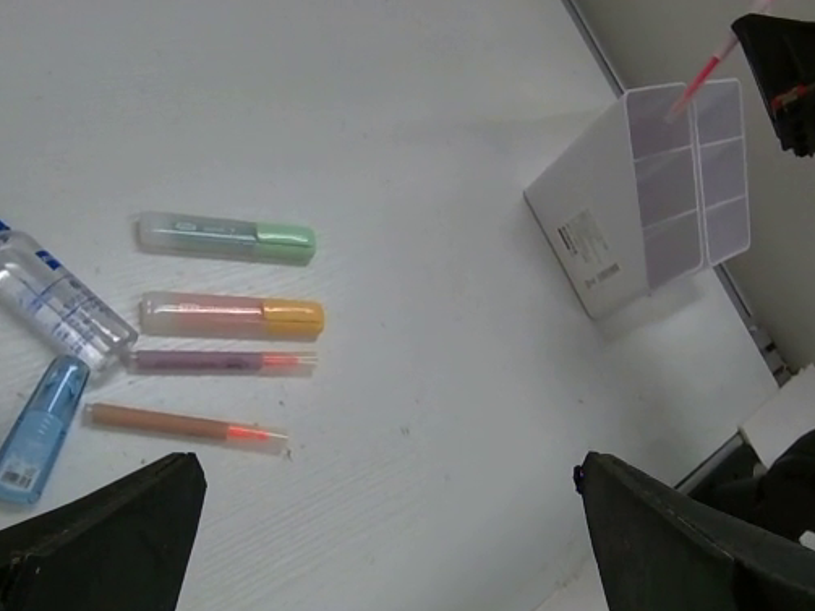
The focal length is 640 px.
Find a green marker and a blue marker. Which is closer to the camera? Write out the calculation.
Green marker: at (164, 232), depth ≈ 40.4 cm
Blue marker: at (28, 456), depth ≈ 32.7 cm
Depths: 32.7 < 40.4
Answer: blue marker
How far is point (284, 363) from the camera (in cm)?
42.5
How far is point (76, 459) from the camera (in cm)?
34.8
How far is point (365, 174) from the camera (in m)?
0.51
